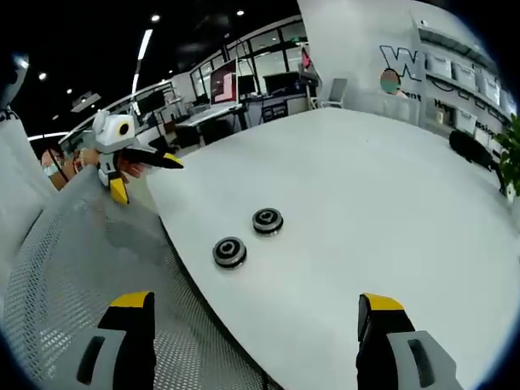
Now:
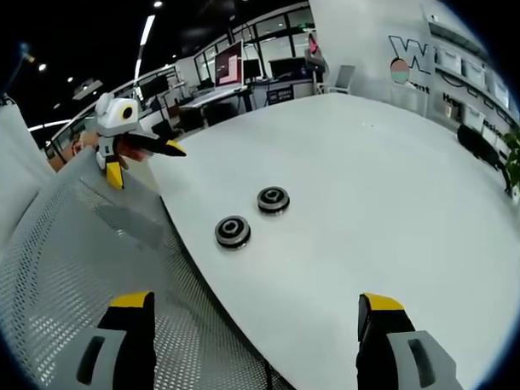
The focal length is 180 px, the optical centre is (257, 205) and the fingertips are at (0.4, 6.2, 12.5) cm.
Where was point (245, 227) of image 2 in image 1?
[241, 247]
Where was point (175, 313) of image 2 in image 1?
[176, 329]
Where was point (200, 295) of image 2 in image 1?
[200, 313]
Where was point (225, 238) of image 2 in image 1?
[222, 259]
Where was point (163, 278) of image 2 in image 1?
[163, 296]
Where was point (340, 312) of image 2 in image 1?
[337, 325]
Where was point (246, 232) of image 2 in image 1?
[242, 252]
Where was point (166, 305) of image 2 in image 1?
[167, 321]
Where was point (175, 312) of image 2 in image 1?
[176, 328]
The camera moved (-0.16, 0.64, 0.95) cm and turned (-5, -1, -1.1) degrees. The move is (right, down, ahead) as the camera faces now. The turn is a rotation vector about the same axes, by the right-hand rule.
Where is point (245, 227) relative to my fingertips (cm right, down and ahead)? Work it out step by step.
Match in image 1: (241, 247)
Lens distortion: small
Without the rotation = (241, 247) rotated by (5, 1, 1.1) degrees = (244, 230)
Disparity in y = 230 - 227 = 3 px, too small to triangulate
Estimated depth: about 21.0 cm
Right of the camera = (x - centre x) * depth / focal length = (245 - 257) * 21.0 / 180 = -1.4 cm
Down from the camera = (y - centre y) * depth / focal length = (227 - 205) * 21.0 / 180 = 2.6 cm
Offset = (right, down, depth) - fingertips = (-1.4, 2.6, 21.0) - (0.4, 6.2, 12.5) = (-1.8, -3.6, 8.5) cm
Would the fingertips close on that exact spot? no
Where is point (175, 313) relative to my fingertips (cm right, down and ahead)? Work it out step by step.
Match in image 1: (176, 329)
Lens distortion: too large to triangulate
Estimated depth: about 14.2 cm
Right of the camera: about -8.2 cm
Down from the camera: about 10.7 cm
Offset = (right, down, depth) - fingertips = (-8.2, 10.7, 14.2) - (0.4, 6.2, 12.5) = (-8.6, 4.5, 1.7) cm
Would the fingertips close on that exact spot? no
